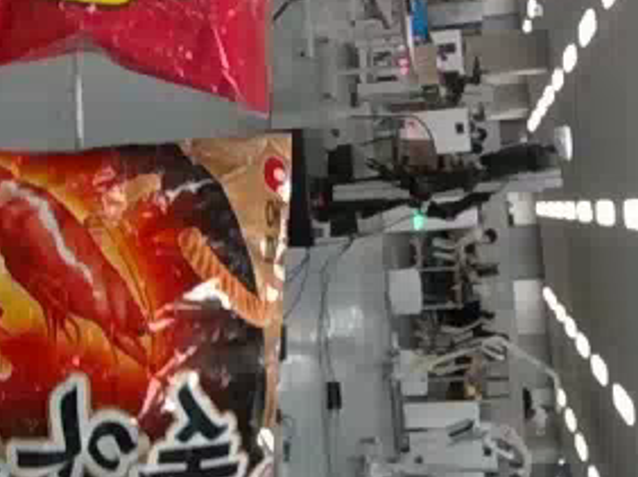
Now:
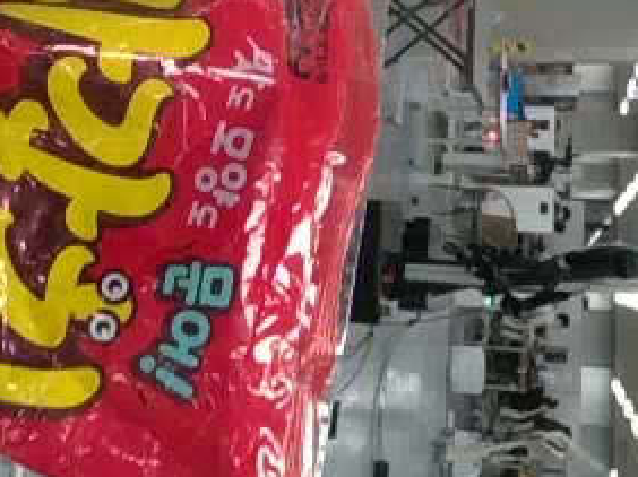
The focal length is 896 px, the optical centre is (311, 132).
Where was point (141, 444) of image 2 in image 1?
[161, 24]
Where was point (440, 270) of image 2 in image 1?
[366, 187]
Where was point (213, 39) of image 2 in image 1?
out of view
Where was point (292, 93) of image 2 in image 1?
out of view
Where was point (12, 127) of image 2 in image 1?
out of view
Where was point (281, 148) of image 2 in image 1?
out of view
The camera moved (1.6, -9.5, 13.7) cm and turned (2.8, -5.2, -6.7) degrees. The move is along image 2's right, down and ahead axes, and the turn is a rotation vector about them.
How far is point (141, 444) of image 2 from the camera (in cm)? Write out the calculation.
Same point in image 1: (161, 24)
Lens distortion: small
Without the rotation = (161, 24) rotated by (-2.8, 5.2, 6.7) degrees = (255, 57)
Shift in y = 57 - 444 = -387 px
Pixels from centre = 57 - 132 = -75 px
Depth = (focal length × move down - pixels from centre × move ahead) / shift = (896 × (-9.5) - (-75) × 13.7) / (-387) = (-8512 - (-1027.5)) / (-387) = -7484.5 / (-387) = 19.3 cm
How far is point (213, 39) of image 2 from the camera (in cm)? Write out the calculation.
Same point in image 1: out of view, so can't triangulate
Estimated depth ≈ 19.2 cm
